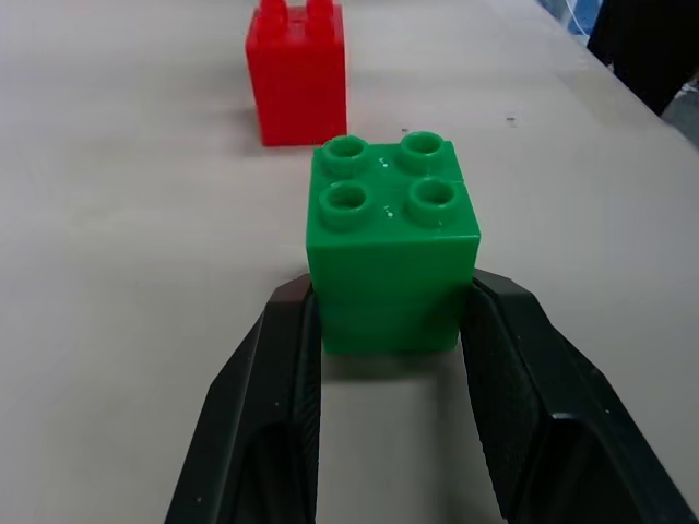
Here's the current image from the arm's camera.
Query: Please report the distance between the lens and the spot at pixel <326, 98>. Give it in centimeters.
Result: 15.1cm
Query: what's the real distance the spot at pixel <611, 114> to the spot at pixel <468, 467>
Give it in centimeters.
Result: 15.8cm
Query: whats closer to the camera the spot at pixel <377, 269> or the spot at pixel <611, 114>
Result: the spot at pixel <377, 269>
